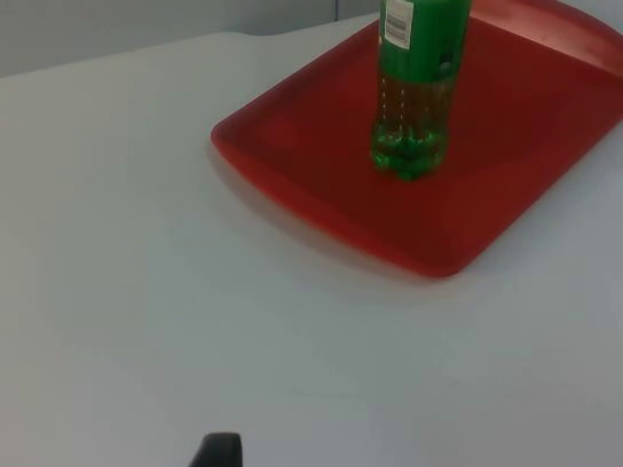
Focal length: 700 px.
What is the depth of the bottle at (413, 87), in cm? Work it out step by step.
Real size ≈ 5.4 cm
Edge pixels: (379, 85), (453, 90)
Apparent size = √((453 − 379)² + (90 − 85)²) = 74 px
Distance = focal length × real size / apparent size = 700 × 5.4 / 74 = 51.1 cm
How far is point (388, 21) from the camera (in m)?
0.488
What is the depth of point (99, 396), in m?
0.463
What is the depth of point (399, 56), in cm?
49.9
